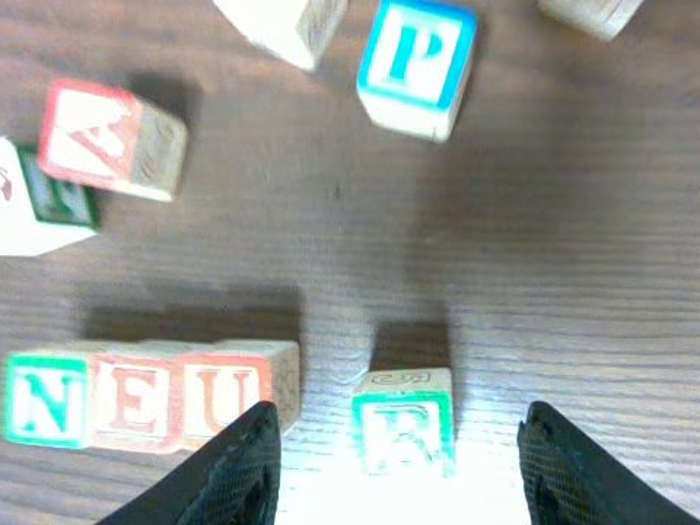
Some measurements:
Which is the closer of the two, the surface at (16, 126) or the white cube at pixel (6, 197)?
the white cube at pixel (6, 197)
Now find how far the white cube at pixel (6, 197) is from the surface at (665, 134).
About 22.2 centimeters, straight-line.
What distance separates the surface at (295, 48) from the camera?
Its depth is about 16.3 centimeters.
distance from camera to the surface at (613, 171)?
15.5 centimeters.
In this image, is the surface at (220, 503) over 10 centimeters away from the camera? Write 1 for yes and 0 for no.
0
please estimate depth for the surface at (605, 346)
It's 15.5 centimeters away.
